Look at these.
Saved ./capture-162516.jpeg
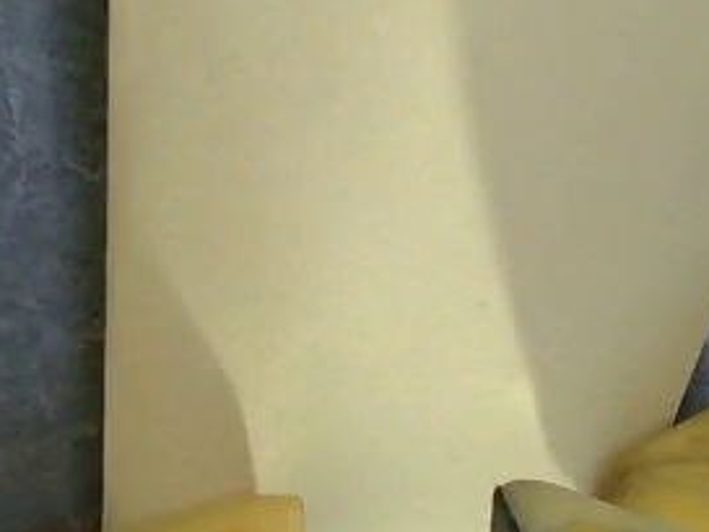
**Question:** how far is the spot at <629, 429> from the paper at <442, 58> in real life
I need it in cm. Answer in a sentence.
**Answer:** I'd say 6.9 cm.

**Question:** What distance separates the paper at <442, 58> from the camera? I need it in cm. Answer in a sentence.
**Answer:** Its depth is about 11.0 cm.

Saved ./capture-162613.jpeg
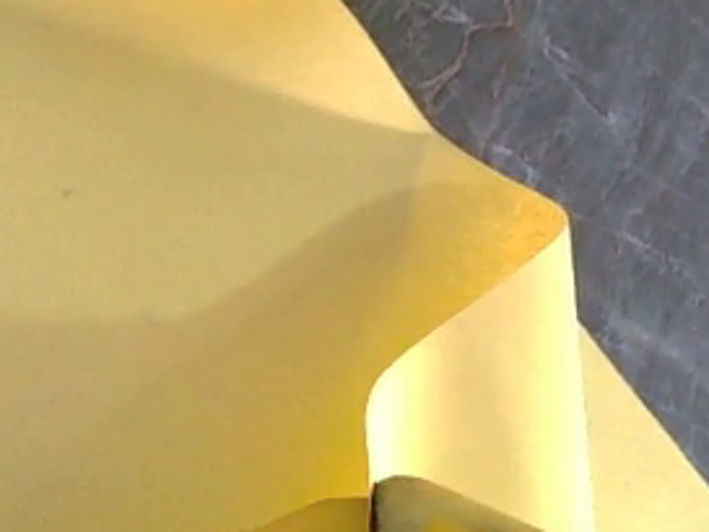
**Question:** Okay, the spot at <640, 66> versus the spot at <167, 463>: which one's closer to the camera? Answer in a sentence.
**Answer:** That's the spot at <167, 463>.

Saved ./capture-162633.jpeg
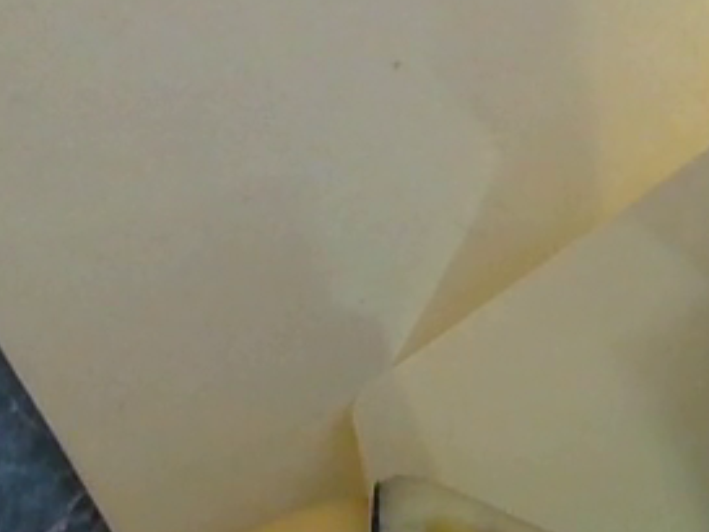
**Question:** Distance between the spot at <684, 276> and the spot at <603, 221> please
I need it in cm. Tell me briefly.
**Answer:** Estimated: 1.3 cm.

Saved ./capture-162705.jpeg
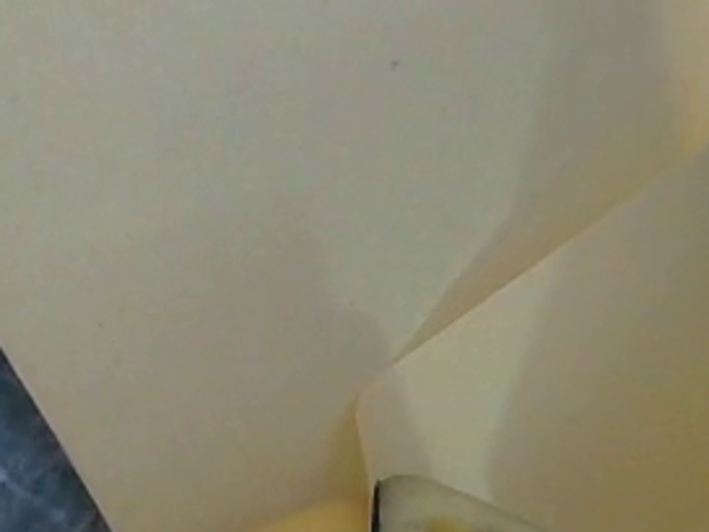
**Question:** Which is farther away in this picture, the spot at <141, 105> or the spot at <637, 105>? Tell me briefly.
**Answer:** The spot at <637, 105>, I'd say.

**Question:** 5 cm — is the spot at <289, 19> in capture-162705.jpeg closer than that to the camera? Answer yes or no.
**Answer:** No

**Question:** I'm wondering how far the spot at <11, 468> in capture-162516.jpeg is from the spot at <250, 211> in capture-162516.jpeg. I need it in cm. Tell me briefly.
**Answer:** approx 3.0 cm

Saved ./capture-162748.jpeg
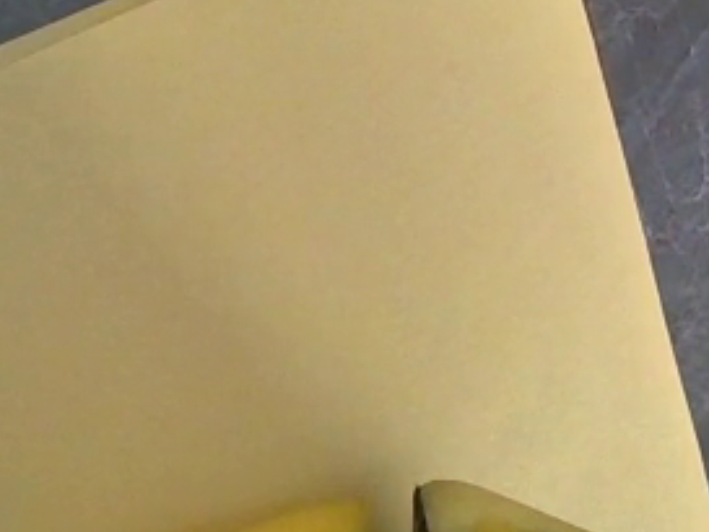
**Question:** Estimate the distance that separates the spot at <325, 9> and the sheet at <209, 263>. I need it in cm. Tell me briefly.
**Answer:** approx 2.5 cm

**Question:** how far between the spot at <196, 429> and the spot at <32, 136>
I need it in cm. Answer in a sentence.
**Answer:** It's about 2.8 cm.

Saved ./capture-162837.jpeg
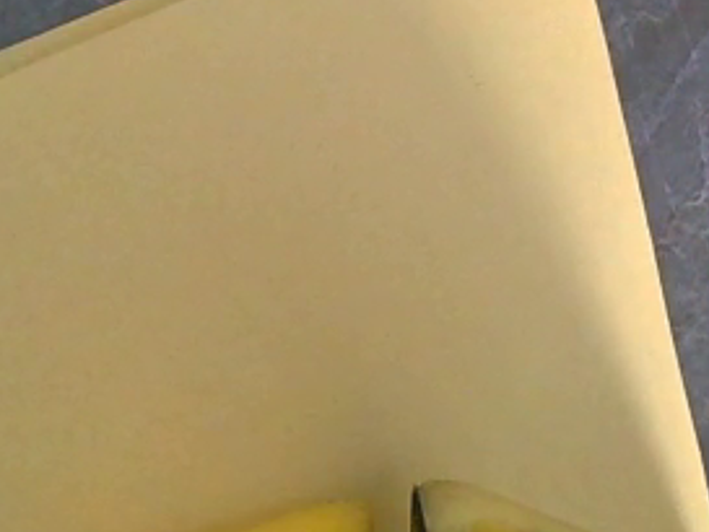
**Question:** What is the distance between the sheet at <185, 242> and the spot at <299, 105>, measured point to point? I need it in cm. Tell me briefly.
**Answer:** 1.6 cm or so.

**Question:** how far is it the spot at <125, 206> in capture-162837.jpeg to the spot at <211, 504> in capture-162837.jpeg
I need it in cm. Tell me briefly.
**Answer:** About 2.7 cm apart.

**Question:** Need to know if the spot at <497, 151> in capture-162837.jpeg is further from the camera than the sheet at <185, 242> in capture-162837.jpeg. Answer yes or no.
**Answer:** Yes

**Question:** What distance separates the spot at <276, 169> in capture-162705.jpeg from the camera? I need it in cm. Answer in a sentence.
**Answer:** That's 10.1 cm.

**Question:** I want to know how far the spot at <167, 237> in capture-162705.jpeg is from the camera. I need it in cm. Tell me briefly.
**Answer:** Roughly 9.6 cm.

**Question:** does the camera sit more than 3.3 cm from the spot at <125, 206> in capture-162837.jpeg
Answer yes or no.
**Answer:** Yes

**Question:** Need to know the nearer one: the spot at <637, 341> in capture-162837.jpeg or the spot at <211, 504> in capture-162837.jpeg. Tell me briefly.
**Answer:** Should be the spot at <211, 504> in capture-162837.jpeg.

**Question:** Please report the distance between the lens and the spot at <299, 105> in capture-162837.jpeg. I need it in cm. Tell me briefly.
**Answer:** 8.7 cm.

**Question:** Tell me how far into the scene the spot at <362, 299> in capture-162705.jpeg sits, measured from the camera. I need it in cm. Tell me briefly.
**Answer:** Looks like 10.3 cm.

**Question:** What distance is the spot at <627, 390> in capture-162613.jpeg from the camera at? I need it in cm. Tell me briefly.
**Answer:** Looks like 15.0 cm.

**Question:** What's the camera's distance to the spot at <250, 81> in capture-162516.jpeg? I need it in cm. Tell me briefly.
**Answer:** Roughly 9.3 cm from the viewpoint.

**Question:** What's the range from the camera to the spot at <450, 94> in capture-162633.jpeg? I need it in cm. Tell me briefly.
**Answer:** Somewhere near 11.0 cm.

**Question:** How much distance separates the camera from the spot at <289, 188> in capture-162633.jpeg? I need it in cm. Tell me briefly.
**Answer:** Roughly 10.1 cm from the viewpoint.

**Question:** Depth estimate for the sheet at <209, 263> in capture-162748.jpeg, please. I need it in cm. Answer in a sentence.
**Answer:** It's 8.6 cm away.

